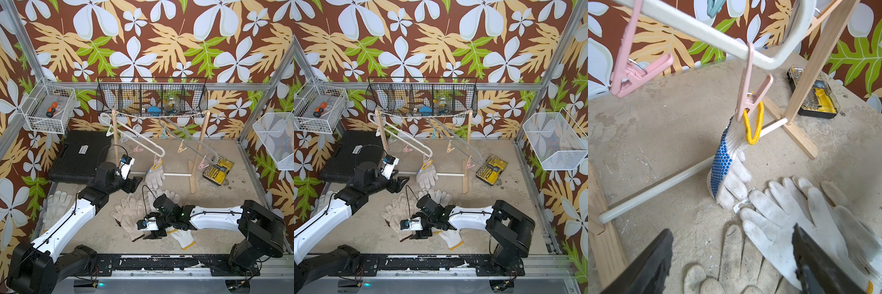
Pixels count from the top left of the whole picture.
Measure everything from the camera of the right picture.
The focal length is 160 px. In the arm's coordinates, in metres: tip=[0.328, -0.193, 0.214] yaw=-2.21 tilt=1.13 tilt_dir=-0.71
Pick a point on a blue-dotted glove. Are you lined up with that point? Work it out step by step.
Blue-dotted glove: at (727, 165)
Where the gripper would land, going straight down: (715, 263)
Offset right in the image ≈ 0.002 m
Offset up in the image ≈ 0.089 m
Image right, in the arm's axes = (cos(yaw), sin(yaw)) = (cos(-2.21), sin(-2.21)) = (-0.597, -0.803)
Image up, in the arm's axes = (-sin(yaw), cos(yaw)) = (0.803, -0.597)
Move = offset right · image right + offset up · image up = 0.002 · (-0.597, -0.803) + 0.089 · (0.803, -0.597) = (0.070, -0.055) m
Target = tip + move = (0.328, -0.193) + (0.070, -0.055) = (0.398, -0.248) m
Distance to move = √(0.070² + (-0.055)²) = 0.089 m
Lined up (within 0.02 m)? 0.089 ≥ 0.02, so no
